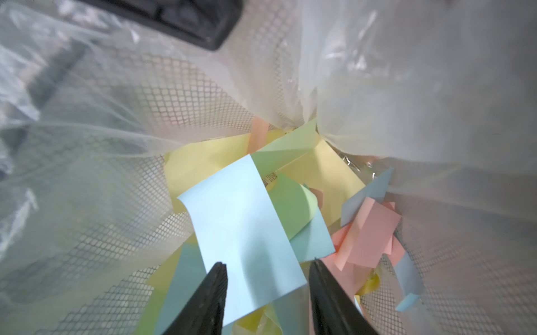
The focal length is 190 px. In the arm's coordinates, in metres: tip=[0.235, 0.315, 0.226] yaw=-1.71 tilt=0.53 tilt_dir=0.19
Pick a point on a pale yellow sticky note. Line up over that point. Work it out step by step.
Pale yellow sticky note: at (319, 169)
Where the gripper would land: (271, 259)
Offset right in the picture ~ 0.033 m
Offset up in the picture ~ 0.049 m
Picture right, in the arm's axes = (cos(yaw), sin(yaw)) = (cos(-1.71), sin(-1.71)) = (-0.139, -0.990)
Picture up, in the arm's axes = (-sin(yaw), cos(yaw)) = (0.990, -0.139)
Move = offset right * picture right + offset up * picture up = 0.033 * (-0.139, -0.990) + 0.049 * (0.990, -0.139) = (0.044, -0.039) m
New position = tip + move = (0.235, 0.315) + (0.044, -0.039) = (0.279, 0.276) m
Distance to move = sqrt(0.044**2 + (-0.039)**2) = 0.059 m
Already lined up (within 0.02 m)? 0.059 >= 0.02, so no
